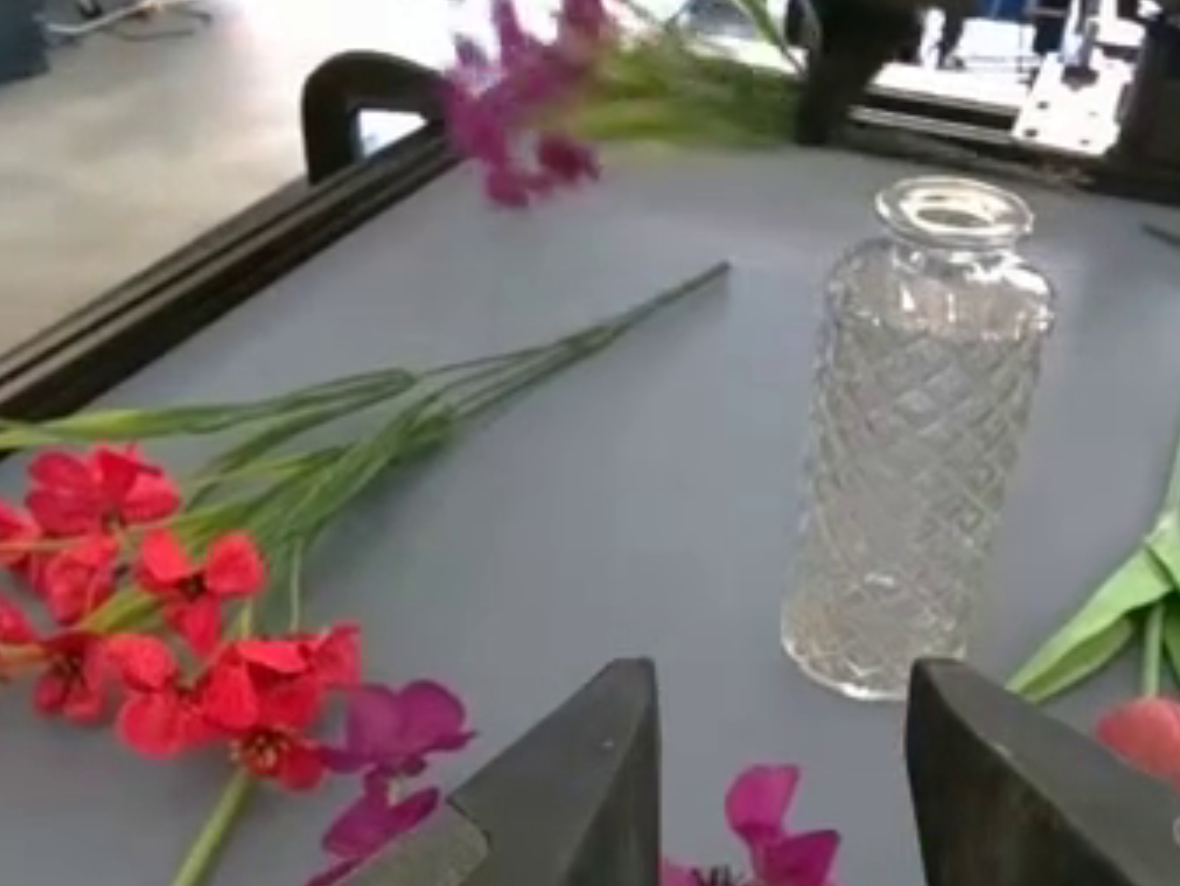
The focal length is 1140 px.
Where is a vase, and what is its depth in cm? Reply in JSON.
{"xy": [936, 299], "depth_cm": 25.2}
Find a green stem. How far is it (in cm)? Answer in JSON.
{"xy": [215, 835], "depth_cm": 26.5}
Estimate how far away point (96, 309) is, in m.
0.43
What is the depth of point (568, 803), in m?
0.07
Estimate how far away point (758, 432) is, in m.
0.41
